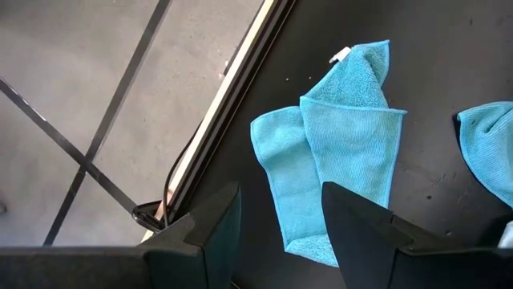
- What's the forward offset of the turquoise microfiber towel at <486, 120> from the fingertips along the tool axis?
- The turquoise microfiber towel at <486, 120> is 18.2 cm ahead.
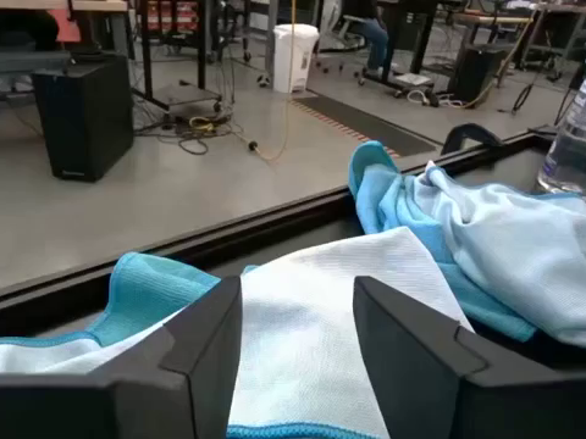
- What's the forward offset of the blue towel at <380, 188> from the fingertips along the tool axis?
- The blue towel at <380, 188> is 29.0 cm ahead.
